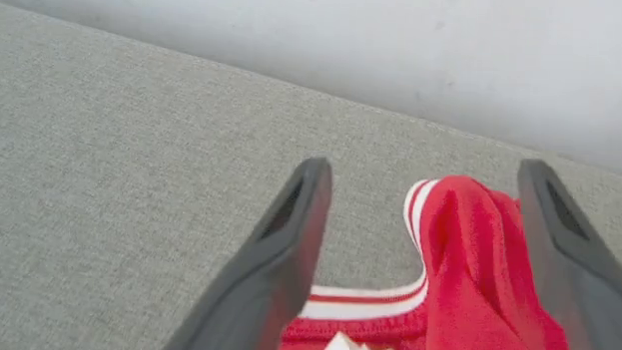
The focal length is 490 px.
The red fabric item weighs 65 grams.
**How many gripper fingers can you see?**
I can see two gripper fingers.

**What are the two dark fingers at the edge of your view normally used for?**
They are normally used for gripping and picking things up.

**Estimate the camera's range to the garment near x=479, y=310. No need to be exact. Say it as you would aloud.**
eighteen centimetres

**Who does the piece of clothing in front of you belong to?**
I can't tell from the photo who owns it.

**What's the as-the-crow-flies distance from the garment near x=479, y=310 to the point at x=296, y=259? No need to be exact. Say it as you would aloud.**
twelve centimetres

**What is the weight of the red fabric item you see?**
The red fabric item weighs 65 grams.

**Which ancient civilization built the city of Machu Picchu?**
The Inca civilization built Machu Picchu.

